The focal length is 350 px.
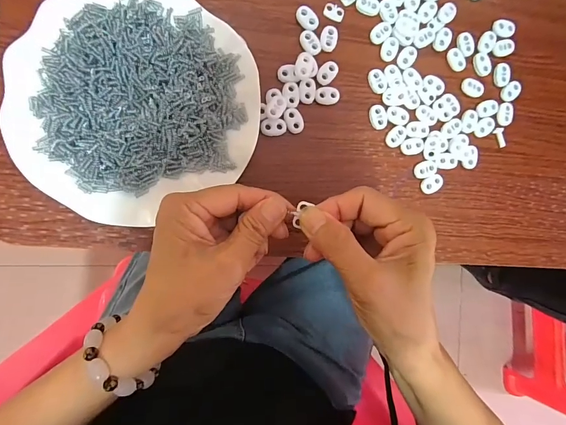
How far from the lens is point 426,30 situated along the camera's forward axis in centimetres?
32.7

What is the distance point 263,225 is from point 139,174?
0.123 metres

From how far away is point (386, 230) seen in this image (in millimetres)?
225

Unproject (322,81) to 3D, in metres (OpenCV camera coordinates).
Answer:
(0.036, -0.120, 0.314)

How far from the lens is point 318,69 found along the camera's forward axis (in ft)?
1.025

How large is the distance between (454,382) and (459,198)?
0.174 m

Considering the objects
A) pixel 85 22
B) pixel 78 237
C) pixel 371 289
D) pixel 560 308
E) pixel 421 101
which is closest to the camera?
pixel 371 289

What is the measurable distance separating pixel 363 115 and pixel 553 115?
0.206m

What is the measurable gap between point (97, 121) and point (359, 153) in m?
0.224

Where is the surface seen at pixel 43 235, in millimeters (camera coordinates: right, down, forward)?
(-194, 18, 283)

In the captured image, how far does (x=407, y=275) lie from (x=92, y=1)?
0.305m

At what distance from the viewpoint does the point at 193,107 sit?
28.1 cm

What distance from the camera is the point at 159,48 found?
271mm

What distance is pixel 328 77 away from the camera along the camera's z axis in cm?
31.4

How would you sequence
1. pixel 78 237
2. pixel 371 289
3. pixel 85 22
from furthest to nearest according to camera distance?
pixel 78 237 > pixel 85 22 > pixel 371 289

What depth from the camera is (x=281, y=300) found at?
46.8 centimetres

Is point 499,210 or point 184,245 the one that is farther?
point 499,210

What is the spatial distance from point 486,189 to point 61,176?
38.3 cm

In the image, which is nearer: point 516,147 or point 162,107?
point 162,107

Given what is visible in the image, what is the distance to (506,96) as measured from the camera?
344 mm

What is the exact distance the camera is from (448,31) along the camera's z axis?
329 mm

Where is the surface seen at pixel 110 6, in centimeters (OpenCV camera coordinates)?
(-13.5, -16.1, 26.8)

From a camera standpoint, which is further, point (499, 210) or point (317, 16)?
point (499, 210)
